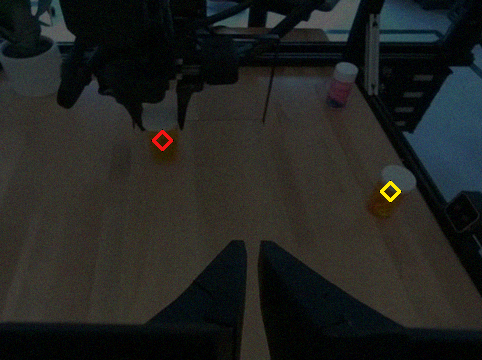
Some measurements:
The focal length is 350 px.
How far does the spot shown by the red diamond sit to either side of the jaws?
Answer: Left 3.5 inches.
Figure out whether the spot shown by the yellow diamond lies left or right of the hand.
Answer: Right.
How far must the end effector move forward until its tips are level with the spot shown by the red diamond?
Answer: 14.1 inches.
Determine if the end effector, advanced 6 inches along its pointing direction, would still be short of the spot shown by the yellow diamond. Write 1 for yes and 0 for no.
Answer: 1
